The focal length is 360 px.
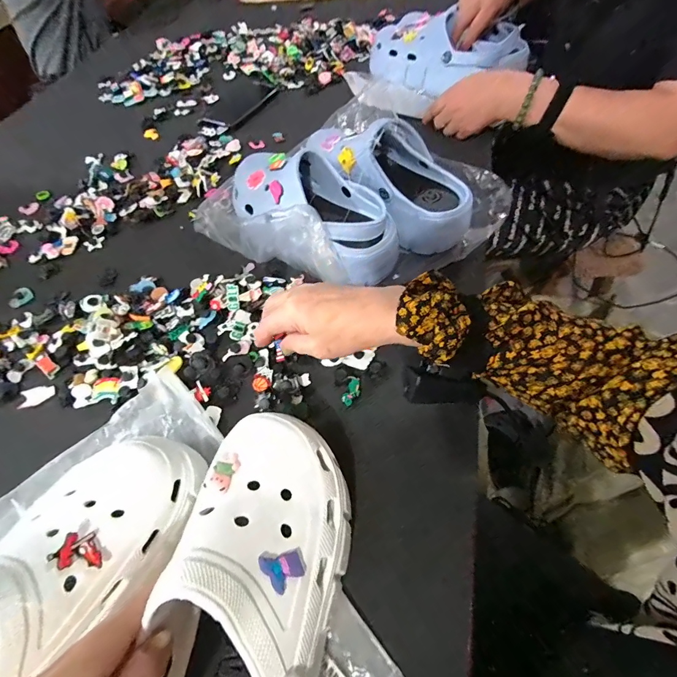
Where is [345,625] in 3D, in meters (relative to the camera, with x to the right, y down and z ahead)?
(0.005, 0.215, 0.272)

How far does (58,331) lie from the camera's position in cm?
43.2

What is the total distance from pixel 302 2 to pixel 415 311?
1189mm

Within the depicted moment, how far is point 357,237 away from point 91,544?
13.67 inches

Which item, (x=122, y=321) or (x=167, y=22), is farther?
(x=167, y=22)

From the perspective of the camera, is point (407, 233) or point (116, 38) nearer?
point (407, 233)

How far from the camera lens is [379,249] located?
408mm

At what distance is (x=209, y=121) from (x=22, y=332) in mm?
497

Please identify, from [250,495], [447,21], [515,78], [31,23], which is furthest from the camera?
[31,23]

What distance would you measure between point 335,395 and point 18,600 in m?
0.261

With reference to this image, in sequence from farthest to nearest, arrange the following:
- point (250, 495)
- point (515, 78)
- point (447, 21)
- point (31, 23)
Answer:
point (31, 23), point (447, 21), point (515, 78), point (250, 495)

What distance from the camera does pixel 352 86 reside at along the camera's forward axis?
63.7cm

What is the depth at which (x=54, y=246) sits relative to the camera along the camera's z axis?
1.677ft

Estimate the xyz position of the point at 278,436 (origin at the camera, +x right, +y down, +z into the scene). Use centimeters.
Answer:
(-4.5, 7.4, 27.5)

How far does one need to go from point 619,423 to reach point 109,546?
36.1cm

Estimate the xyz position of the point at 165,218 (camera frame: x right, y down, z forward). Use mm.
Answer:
(-260, -181, 546)

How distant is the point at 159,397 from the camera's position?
36.7 centimetres

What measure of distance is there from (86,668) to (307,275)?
38.3 cm

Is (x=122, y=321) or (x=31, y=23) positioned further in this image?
(x=31, y=23)

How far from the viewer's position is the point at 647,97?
0.496 meters

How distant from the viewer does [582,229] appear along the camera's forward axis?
0.795 metres

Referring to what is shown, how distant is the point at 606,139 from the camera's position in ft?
1.786

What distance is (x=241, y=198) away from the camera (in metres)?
0.466
